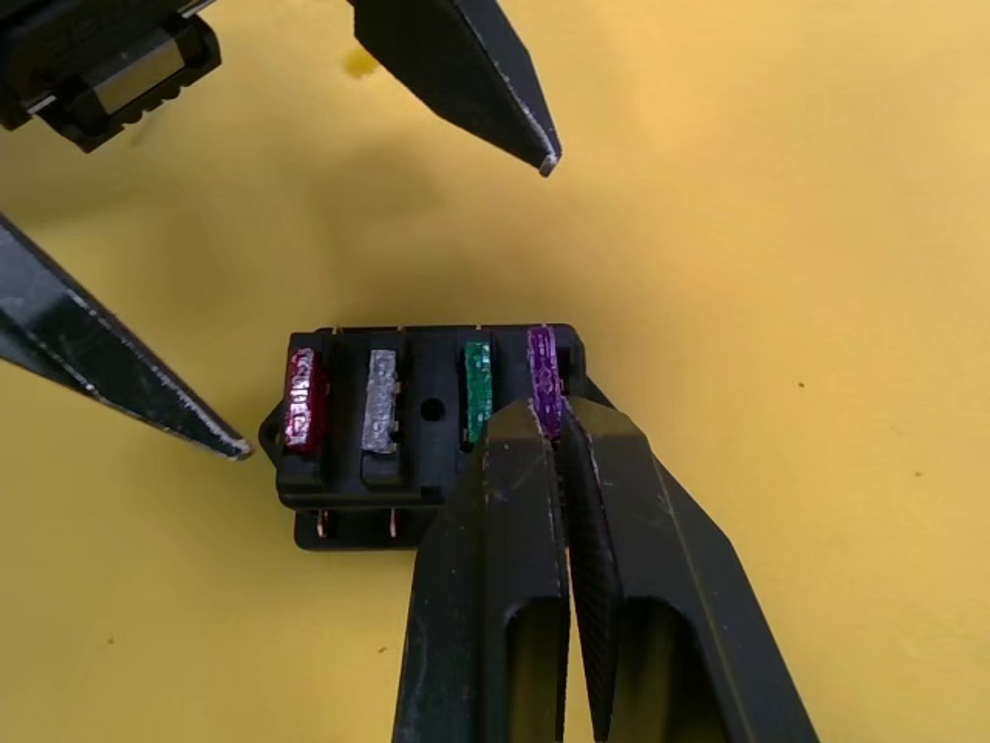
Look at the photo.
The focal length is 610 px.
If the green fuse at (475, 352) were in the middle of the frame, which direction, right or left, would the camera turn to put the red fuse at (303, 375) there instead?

left

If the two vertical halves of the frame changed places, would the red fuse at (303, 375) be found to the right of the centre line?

yes

